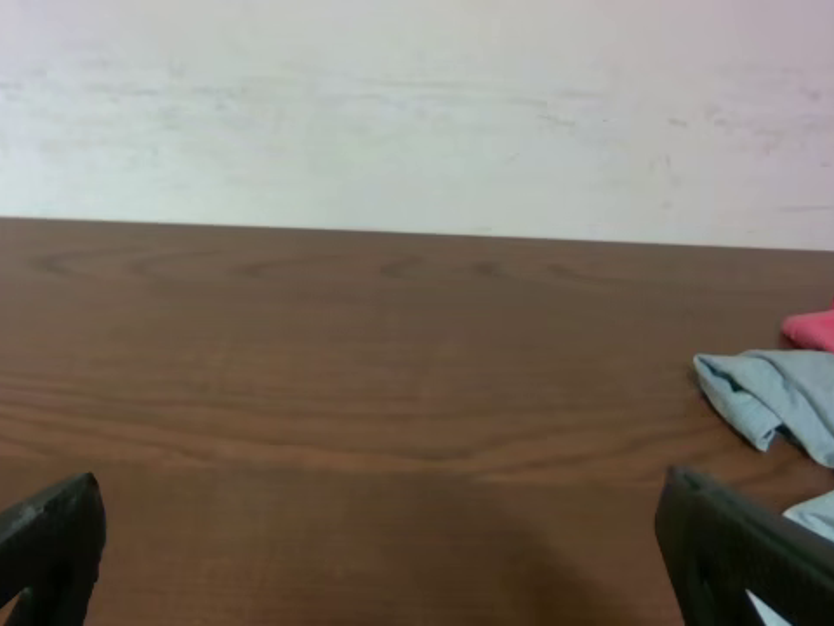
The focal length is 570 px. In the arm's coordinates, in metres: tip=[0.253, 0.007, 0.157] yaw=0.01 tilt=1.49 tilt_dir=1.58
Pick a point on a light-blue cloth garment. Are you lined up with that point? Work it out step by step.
Light-blue cloth garment: at (794, 392)
Going straight down, the gripper lands: below the picture
Gap right in the picture ≈ 0.267 m
Gap up in the picture ≈ 0.221 m
Picture right, in the arm's axes = (cos(yaw), sin(yaw)) = (cos(0.01), sin(0.01)) = (1.000, 0.010)
Picture up, in the arm's axes = (-sin(yaw), cos(yaw)) = (-0.010, 1.000)
Move = gap right × picture right + gap up × picture up = 0.267 × (1.000, 0.010) + 0.221 × (-0.010, 1.000) = (0.265, 0.224) m
New position = tip + move = (0.253, 0.007) + (0.265, 0.224) = (0.518, 0.231) m
Distance to move = √(0.265² + 0.224²) = 0.347 m
Lined up (within 0.02 m)? 0.347 ≥ 0.02, so no
